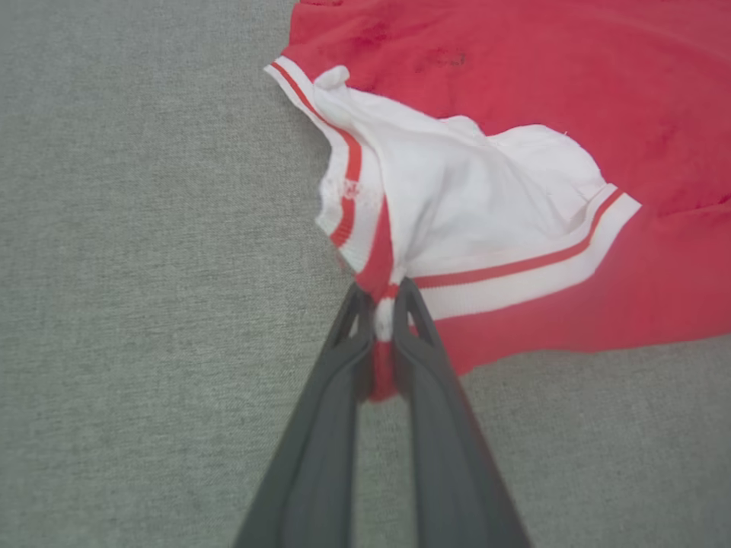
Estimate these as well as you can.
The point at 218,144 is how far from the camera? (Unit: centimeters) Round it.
Close to 19 cm.
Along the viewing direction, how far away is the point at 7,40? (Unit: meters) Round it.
That's 0.23 m.
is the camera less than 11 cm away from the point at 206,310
Nope
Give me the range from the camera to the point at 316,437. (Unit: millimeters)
Close to 63 mm.
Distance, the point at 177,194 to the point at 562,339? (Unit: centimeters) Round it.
Around 19 cm, point to point.
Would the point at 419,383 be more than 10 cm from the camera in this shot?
Nope
